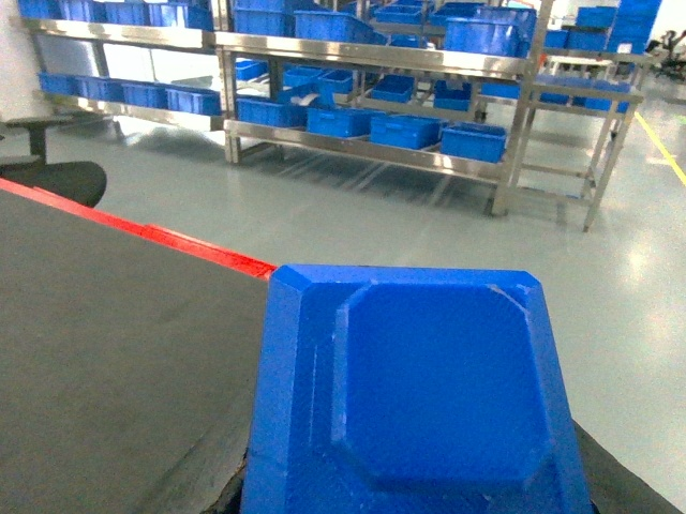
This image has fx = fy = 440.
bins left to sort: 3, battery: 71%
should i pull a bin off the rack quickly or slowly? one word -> slowly
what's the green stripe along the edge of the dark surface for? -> that stripe is actually red, not green, and it seems to just mark the edge.
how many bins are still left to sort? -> 3 bins
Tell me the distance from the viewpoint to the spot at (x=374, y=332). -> 65mm
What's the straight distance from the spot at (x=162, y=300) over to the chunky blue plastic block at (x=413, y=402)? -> 460mm
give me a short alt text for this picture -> a view from a robot's wrist over a dark surface, with metal racks of plastic bins in the background.
